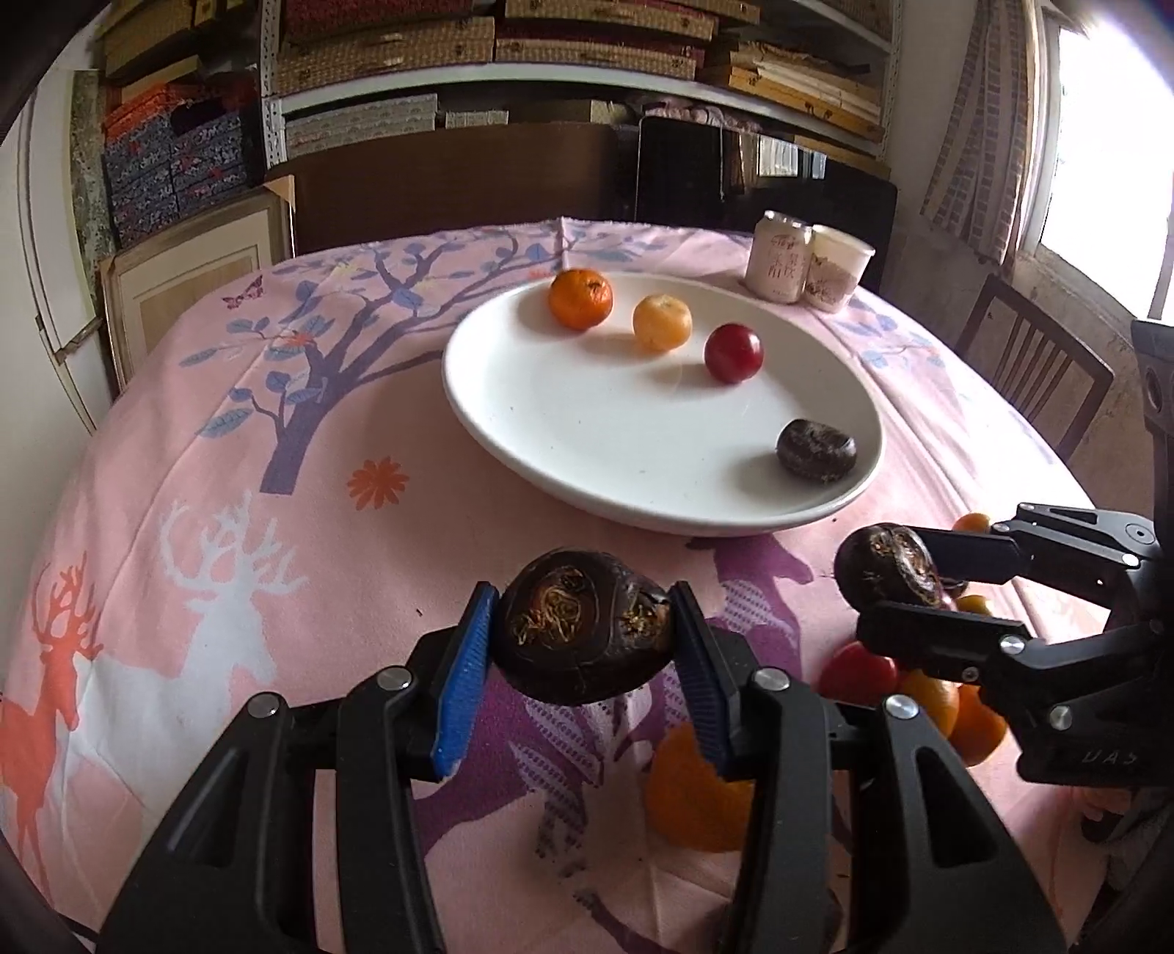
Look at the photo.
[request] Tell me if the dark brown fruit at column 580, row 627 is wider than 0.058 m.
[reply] Nope
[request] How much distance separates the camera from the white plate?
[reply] 0.233 m
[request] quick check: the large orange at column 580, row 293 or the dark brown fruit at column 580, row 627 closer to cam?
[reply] The dark brown fruit
